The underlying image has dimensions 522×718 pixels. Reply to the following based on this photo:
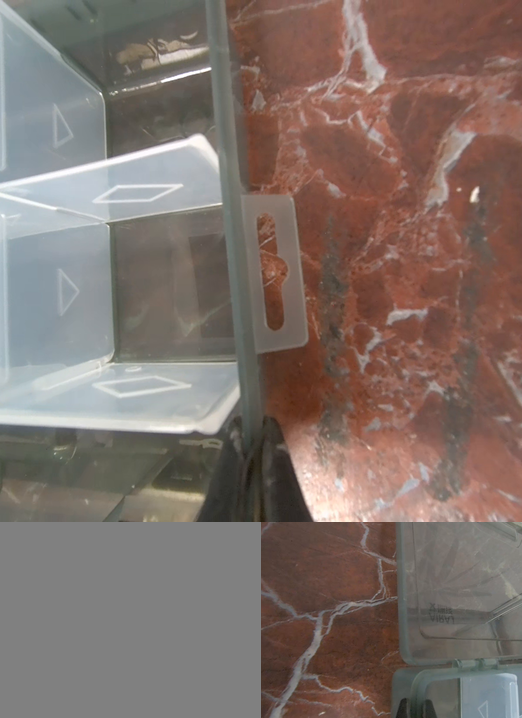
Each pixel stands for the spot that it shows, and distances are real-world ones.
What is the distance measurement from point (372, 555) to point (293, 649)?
86mm

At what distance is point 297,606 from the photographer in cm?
12.6

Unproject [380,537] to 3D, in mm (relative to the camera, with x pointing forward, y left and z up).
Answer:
(150, 8, 67)

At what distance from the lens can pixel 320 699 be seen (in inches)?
4.97

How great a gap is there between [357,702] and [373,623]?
0.182ft

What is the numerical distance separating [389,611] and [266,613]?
8.0cm

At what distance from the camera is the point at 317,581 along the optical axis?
131 millimetres

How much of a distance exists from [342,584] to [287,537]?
4.4cm

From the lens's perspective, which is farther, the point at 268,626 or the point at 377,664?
the point at 377,664

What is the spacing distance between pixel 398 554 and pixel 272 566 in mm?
91

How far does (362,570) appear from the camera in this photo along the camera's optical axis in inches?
5.62

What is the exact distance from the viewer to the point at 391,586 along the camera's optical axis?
0.491 ft

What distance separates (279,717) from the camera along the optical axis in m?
0.118

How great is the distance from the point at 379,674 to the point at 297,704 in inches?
2.10

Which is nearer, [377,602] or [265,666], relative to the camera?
[265,666]

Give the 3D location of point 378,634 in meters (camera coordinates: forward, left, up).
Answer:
(0.143, 0.009, -0.011)

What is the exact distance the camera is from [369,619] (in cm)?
14.1

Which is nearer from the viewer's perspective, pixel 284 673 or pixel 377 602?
pixel 284 673

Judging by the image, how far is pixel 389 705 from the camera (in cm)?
14.1

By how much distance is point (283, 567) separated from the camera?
0.411 feet

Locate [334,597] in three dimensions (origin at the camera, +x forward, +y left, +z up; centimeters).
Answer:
(13.4, 4.0, 1.6)
